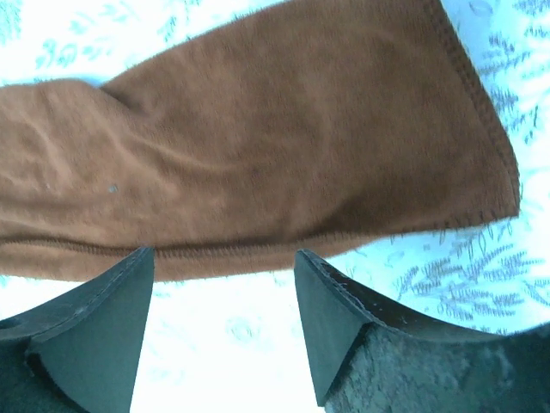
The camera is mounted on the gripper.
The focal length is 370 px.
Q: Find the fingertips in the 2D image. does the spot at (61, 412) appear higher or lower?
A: lower
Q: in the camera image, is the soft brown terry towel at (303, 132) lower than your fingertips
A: no
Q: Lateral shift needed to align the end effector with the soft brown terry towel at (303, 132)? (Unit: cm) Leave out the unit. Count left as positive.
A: -4.5
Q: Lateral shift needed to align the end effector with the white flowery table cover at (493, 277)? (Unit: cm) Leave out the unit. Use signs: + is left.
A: -13.6
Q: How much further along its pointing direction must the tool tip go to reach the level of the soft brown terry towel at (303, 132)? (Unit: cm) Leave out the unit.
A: 8.7
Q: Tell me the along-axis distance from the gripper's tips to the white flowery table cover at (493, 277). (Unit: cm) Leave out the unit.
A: 1.1
